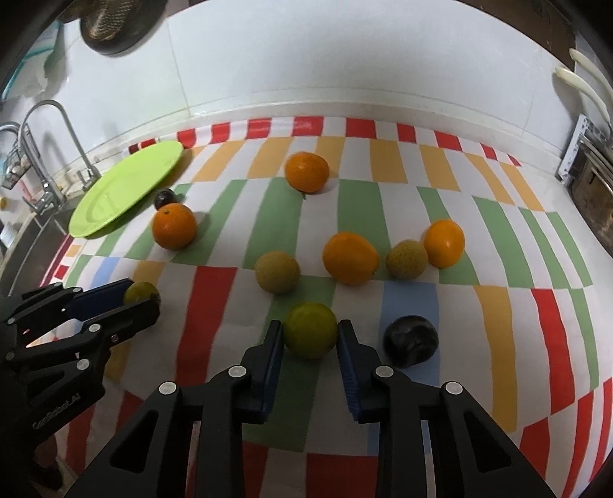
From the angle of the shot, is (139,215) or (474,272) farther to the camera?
(139,215)

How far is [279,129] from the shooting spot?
0.303m

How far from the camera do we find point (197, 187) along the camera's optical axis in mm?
240

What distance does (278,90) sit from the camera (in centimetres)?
28.1

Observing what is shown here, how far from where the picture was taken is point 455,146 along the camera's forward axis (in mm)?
268

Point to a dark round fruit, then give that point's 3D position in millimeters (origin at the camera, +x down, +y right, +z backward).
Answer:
(411, 341), at (39, 51, -106)

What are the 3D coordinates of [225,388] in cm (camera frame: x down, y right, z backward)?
(4.1, -2.8, -6.7)

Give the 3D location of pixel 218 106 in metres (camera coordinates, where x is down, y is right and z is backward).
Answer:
(-0.255, -0.149, -0.300)

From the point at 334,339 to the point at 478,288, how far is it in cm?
11.9

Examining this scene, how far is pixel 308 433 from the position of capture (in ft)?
0.329

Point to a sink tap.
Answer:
(46,182)

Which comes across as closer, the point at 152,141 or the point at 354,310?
the point at 354,310

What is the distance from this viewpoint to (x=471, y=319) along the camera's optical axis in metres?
0.130

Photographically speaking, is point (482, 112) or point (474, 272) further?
point (482, 112)

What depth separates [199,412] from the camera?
2.43 inches

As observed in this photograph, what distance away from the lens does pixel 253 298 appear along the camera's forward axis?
0.496 ft

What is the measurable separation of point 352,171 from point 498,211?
6.69 inches

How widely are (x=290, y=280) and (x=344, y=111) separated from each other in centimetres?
27.9

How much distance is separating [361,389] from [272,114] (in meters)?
0.359
